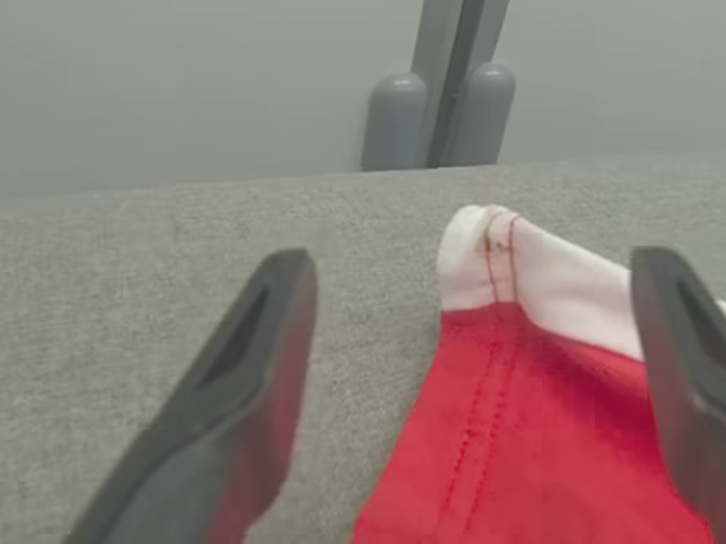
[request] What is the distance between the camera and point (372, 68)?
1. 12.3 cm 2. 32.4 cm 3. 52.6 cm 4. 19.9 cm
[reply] 3. 52.6 cm
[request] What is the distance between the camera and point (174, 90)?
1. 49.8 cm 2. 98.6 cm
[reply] 1. 49.8 cm
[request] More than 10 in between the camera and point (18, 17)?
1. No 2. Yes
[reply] 2. Yes
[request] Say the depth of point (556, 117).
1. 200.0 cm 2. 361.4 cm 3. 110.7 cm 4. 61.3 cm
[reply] 4. 61.3 cm
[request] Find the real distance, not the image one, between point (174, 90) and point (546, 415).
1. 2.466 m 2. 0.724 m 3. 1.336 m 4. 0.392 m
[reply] 4. 0.392 m
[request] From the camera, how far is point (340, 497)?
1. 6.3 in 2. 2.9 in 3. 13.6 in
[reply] 1. 6.3 in
